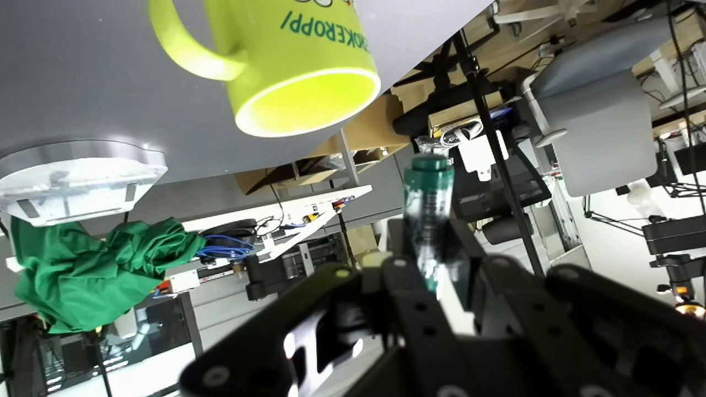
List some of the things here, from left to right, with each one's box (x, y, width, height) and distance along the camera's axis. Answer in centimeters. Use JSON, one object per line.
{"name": "green cloth", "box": [11, 218, 195, 116], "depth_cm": 108.7}
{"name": "yellow-green mug", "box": [148, 0, 233, 137], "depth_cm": 19.1}
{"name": "blue cable", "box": [196, 246, 57, 14], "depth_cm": 150.5}
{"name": "cardboard box", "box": [235, 95, 174, 100], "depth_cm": 214.5}
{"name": "cardboard box", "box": [347, 224, 31, 40], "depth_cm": 324.5}
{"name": "cardboard box", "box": [429, 92, 74, 46], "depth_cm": 193.0}
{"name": "gray office chair", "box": [526, 17, 144, 180], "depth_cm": 199.7}

